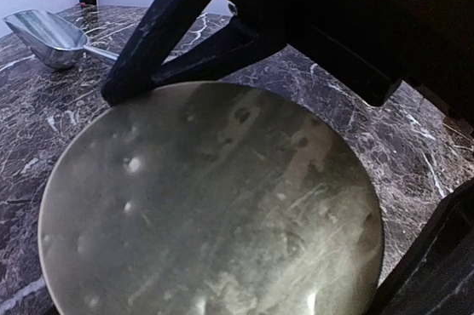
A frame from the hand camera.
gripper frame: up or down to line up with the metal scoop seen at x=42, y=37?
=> up
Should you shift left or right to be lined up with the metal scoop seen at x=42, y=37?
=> left
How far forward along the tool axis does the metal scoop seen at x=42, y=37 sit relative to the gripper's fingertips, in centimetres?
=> 22.7 cm
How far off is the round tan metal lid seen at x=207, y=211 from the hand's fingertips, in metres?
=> 0.048 m
